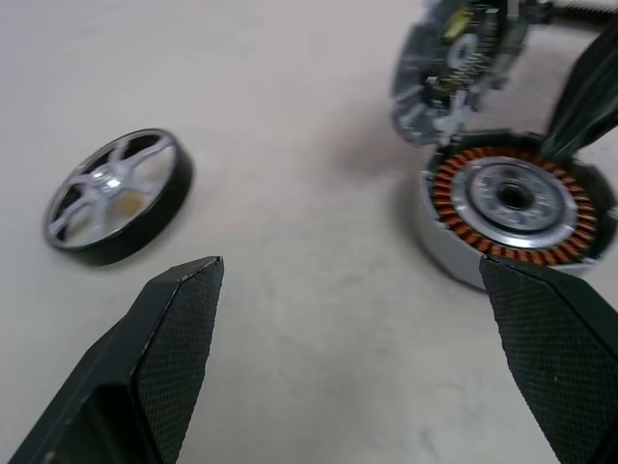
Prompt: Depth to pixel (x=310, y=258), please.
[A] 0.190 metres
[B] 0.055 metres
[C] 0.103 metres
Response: [A]

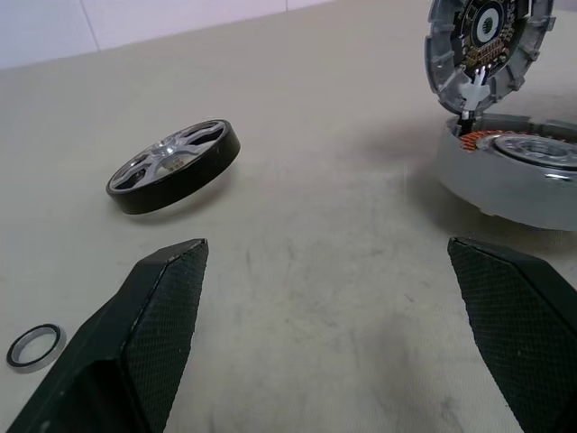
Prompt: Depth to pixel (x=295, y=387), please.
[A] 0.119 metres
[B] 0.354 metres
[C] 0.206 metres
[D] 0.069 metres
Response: [A]

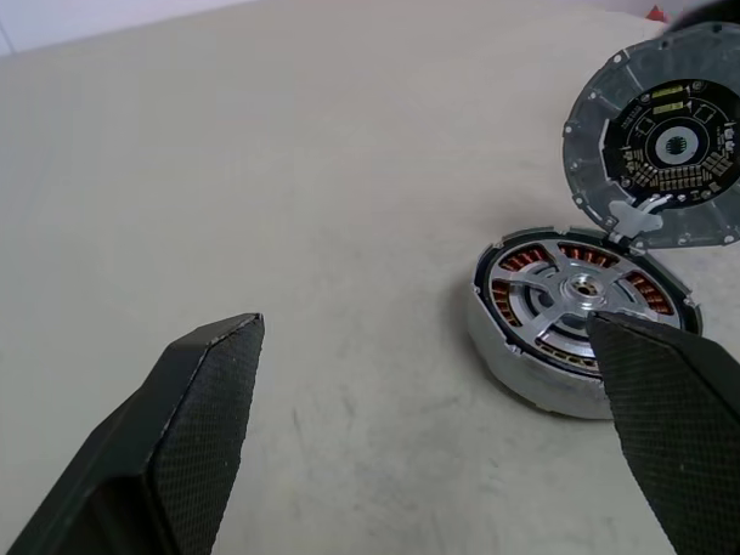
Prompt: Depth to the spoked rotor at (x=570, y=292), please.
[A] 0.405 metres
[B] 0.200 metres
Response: [B]

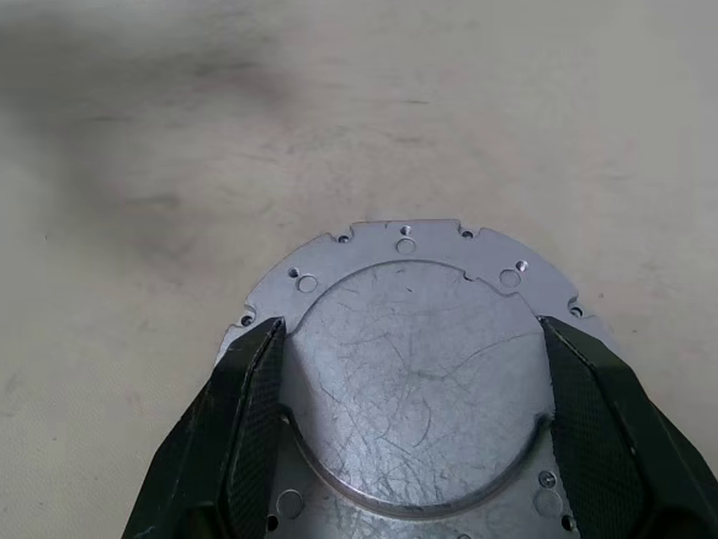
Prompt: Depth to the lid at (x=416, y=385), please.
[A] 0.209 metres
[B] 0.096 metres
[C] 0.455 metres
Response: [B]

